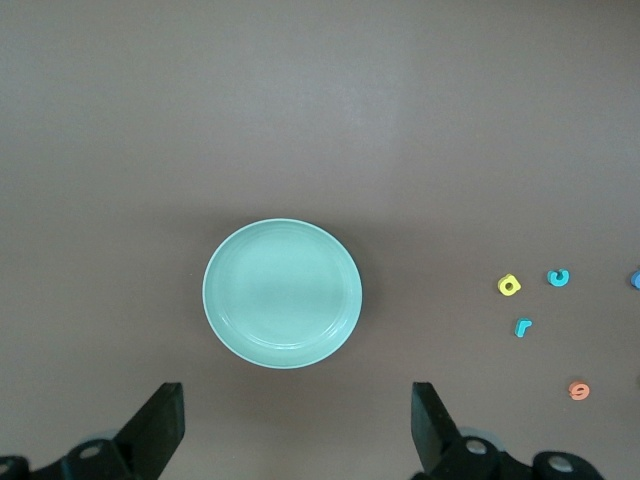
Input: I'd like the distance from the camera to the green plate seen at (282, 292). I need it in centimetres. Just the number.
Output: 50
Input: Estimate the camera's range to the spot at (57, 165). I need it in centimetres. Just the number.
Output: 46
Input: What's the depth to the spot at (453, 381) (centimetres)? Just the number.
Output: 54
Input: Which is farther out, the spot at (454, 413) or the spot at (63, 49)?
Output: spot at (454, 413)
